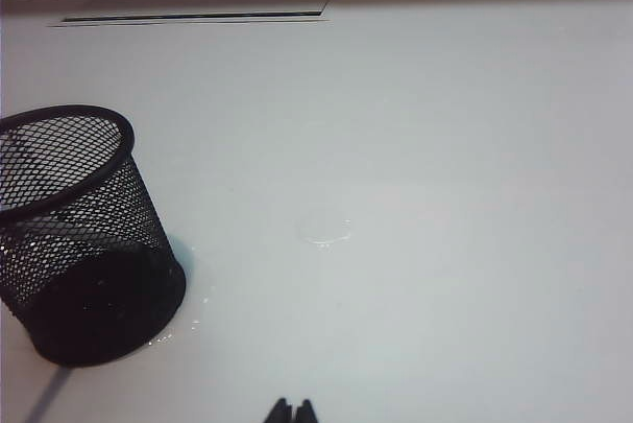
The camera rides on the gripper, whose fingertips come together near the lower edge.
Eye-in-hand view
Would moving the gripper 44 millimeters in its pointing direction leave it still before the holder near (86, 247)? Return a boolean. true
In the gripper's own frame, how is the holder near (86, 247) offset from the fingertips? left by 103 millimeters, down by 30 millimeters and forward by 108 millimeters
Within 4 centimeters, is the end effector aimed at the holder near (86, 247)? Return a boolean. false
